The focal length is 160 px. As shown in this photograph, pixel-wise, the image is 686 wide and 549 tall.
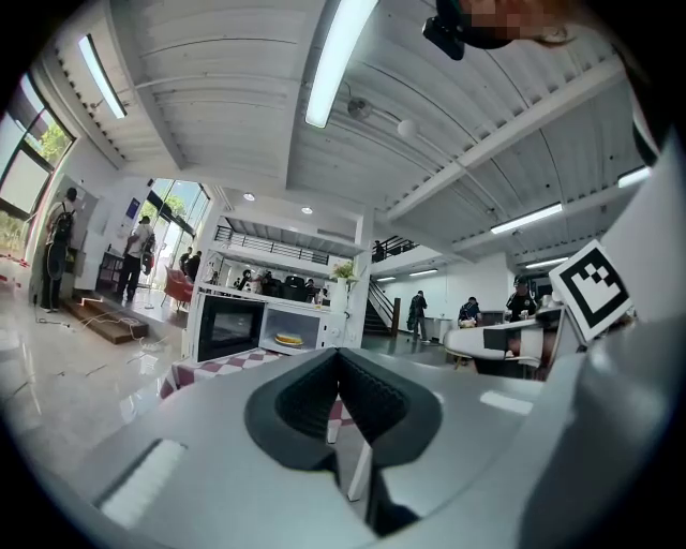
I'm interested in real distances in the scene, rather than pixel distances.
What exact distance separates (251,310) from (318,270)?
4.088 ft

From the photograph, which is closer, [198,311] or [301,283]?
[198,311]

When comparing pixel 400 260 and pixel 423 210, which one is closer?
pixel 423 210

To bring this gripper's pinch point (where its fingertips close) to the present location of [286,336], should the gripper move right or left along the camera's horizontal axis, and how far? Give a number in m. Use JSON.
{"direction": "left", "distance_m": 0.303}

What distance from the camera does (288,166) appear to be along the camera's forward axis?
2109mm

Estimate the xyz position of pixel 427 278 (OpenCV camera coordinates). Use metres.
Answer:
(2.865, 0.230, 5.143)

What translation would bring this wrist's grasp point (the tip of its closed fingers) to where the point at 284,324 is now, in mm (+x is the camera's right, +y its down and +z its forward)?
(-384, 289, 877)

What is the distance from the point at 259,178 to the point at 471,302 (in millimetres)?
5049

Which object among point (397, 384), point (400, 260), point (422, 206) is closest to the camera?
point (397, 384)

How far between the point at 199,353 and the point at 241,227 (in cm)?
193.5

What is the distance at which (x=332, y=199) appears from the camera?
2.682 meters

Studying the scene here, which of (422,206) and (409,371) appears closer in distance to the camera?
(409,371)

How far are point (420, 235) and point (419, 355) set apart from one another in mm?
2691

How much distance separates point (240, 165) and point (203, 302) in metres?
2.634

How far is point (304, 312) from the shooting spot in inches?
29.95

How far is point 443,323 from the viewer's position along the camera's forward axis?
3.972 m

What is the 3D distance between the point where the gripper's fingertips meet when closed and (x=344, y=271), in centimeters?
83.2

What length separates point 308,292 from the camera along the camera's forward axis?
2.511m

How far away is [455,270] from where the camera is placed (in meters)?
4.375

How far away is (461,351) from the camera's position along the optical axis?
141 millimetres

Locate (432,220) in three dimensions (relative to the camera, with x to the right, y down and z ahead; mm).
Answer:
(1793, -1025, 2924)

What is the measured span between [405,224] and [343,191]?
1.484 meters

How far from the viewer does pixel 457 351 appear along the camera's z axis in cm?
14.6

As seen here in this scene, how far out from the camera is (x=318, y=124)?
1165 mm

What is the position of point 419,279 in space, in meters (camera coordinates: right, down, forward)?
(2.683, 0.274, 5.346)

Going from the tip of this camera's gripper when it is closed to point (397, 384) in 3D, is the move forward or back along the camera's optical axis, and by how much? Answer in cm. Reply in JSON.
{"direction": "back", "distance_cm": 4.9}

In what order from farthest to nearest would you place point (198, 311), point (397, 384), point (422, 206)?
point (422, 206)
point (198, 311)
point (397, 384)
